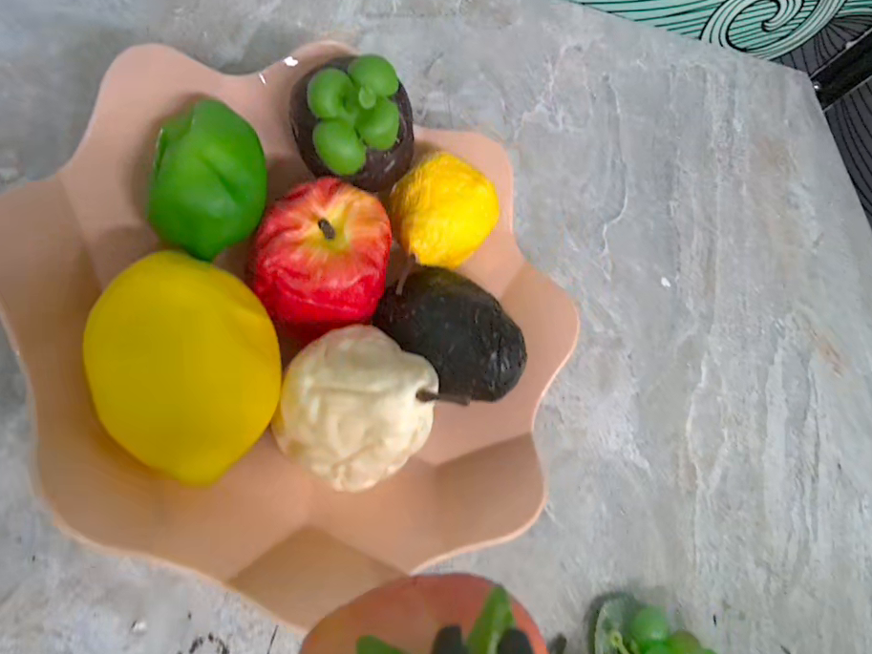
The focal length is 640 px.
If the photo were mistakenly rotated 180 degrees and then flipped top-to-bottom, which side of centre would the lemon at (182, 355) be on, left or right?
right
With x counting up from the image's left edge, would assigning the lemon's x to the dark fruit at (443, 315) by mistake give an x that is too small or too large?
too small
Is the left half of the image free of the part of the fruit bowl at (290, 542)?
no
